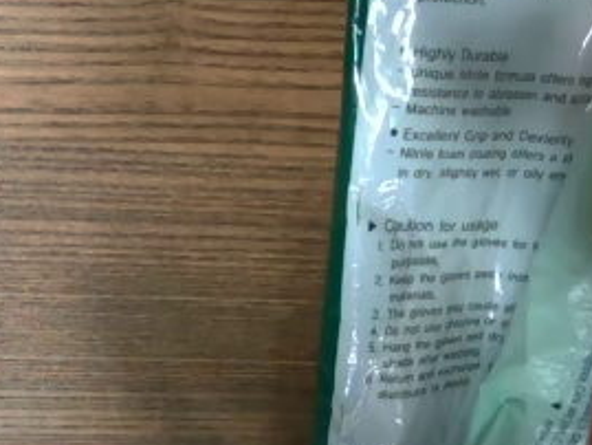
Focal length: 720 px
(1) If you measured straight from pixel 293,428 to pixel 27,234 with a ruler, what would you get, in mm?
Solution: Looks like 75mm.
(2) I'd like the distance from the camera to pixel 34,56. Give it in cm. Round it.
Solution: 14cm or so.
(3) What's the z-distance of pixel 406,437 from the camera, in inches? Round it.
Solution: Pixel 406,437 sits about 6in away.
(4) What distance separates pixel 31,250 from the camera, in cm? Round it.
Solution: About 15cm from the camera.
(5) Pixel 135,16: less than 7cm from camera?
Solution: no
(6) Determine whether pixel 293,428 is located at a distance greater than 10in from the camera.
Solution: no
